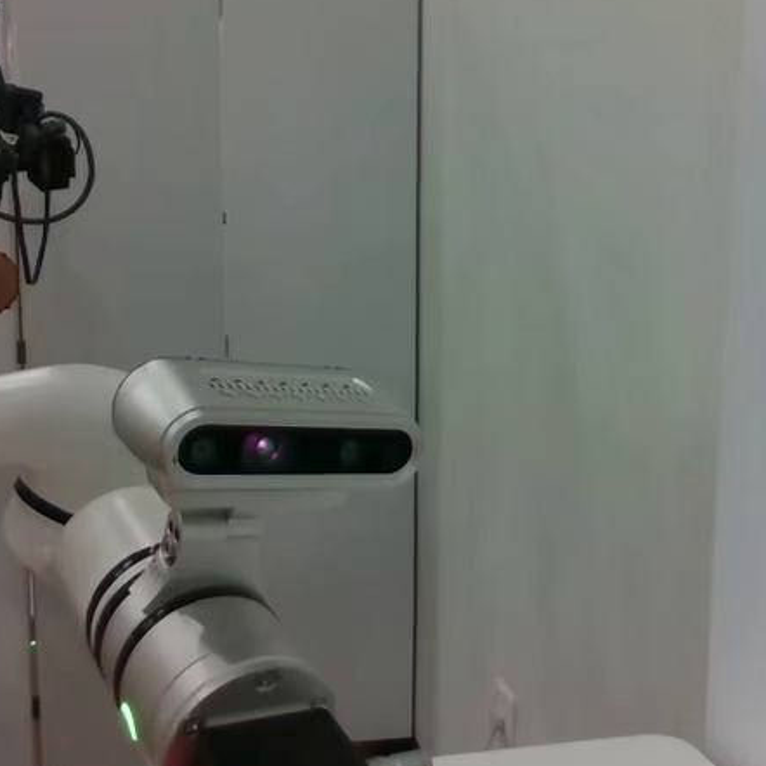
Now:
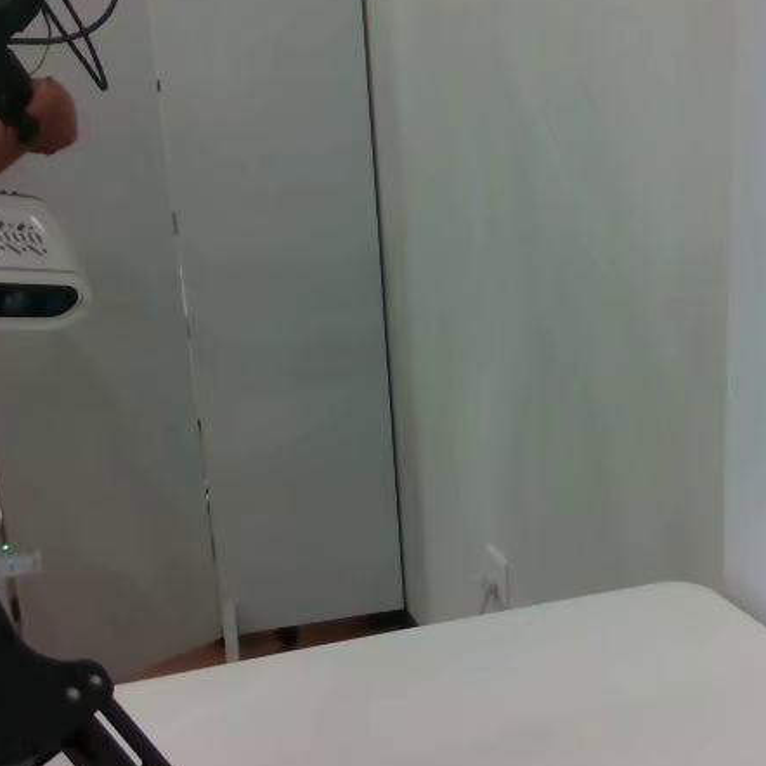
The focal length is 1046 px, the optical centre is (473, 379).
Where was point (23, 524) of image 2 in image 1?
[52, 624]
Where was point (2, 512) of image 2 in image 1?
[34, 608]
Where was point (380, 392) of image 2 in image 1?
[406, 518]
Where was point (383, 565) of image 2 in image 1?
[396, 692]
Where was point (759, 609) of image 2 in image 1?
out of view
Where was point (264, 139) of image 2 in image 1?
[317, 274]
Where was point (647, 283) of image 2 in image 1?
[657, 442]
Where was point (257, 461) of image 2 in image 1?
[281, 578]
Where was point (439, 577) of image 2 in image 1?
[449, 709]
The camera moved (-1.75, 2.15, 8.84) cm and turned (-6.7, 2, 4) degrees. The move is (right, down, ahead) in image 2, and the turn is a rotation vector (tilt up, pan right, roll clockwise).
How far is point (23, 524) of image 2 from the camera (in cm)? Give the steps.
Match in image 1: (52, 624)
Lens distortion: small
With the camera's turn undone = (52, 624) rotated by (6.7, -2, -4) degrees = (33, 530)
Parallax in x = 33 − 23 = 10 px
Pixels from centre = 33 − 473 = -440 px
Depth = (focal length × move right − pixels from centre × move ahead) ÷ parallax = (1046 × (-1.75) − (-440) × 8.84) ÷ 10 = (-1830.5 − (-3889.6)) ÷ 10 = 2059.1 ÷ 10 = 205.9 cm
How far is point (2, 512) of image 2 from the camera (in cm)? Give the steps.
Match in image 1: (34, 608)
Lens distortion: small
With the camera's turn undone = (34, 608) rotated by (6.7, -2, -4) degrees = (13, 516)
Parallax in x = 13 − 2 = 11 px
Pixels from centre = 13 − 473 = -460 px
Depth = (focal length × move right − pixels from centre × move ahead) ÷ parallax = (1046 × (-1.75) − (-460) × 8.84) ÷ 11 = (-1830.5 − (-4066.4)) ÷ 11 = 2235.9 ÷ 11 = 203.3 cm
